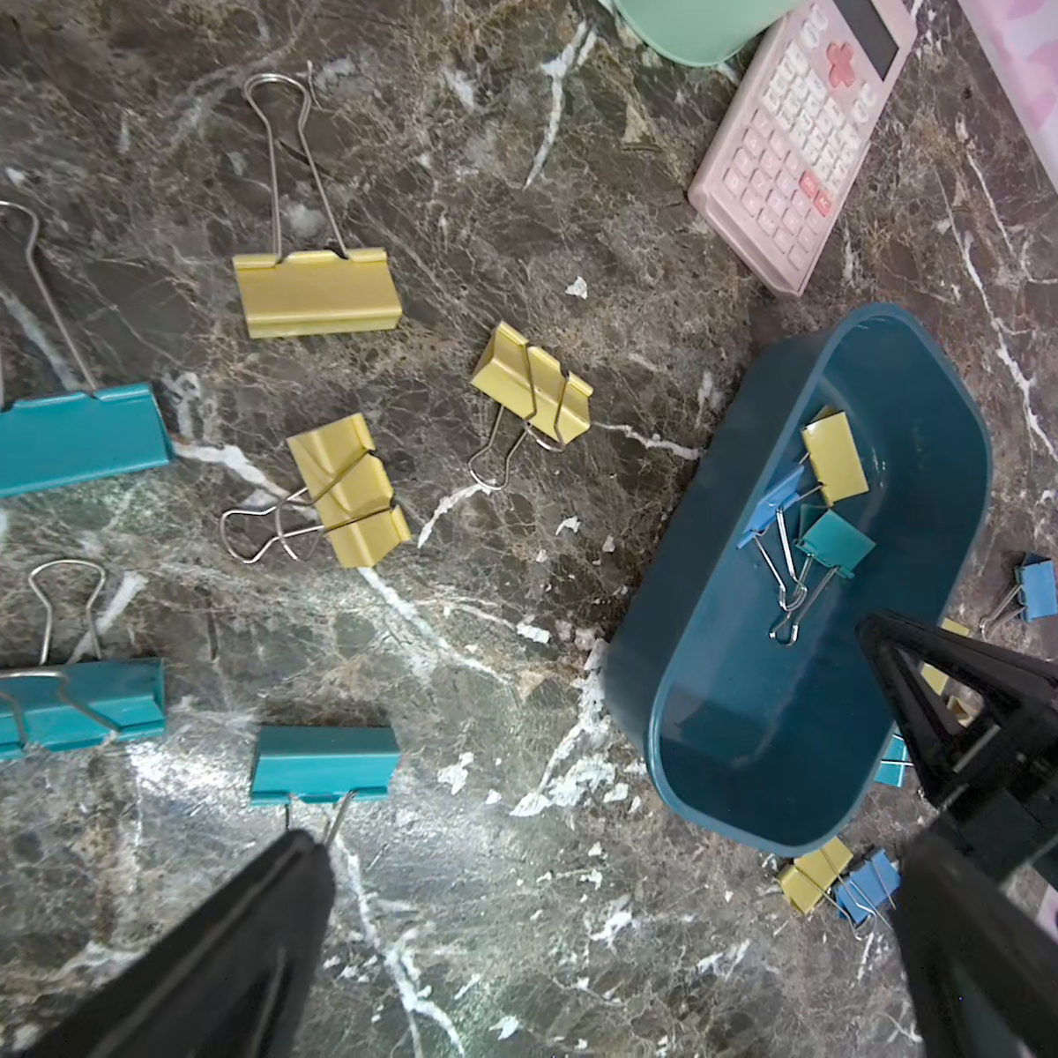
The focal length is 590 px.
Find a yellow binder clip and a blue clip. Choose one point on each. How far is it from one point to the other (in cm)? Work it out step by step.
Yellow binder clip: at (313, 292), depth ≈ 20.9 cm
Blue clip: at (319, 765), depth ≈ 22.8 cm
Difference across the image ≈ 16.4 cm
Depth difference = 22.8 − 20.9 = 1.9 cm
Straight-line distance = √(difference across the image² + depth difference²) = √(16.4² + 1.9²) = 16.5 cm
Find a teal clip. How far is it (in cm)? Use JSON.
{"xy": [60, 438], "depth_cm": 17.9}
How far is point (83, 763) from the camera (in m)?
0.20
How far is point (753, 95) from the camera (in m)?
0.28
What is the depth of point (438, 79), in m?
0.23
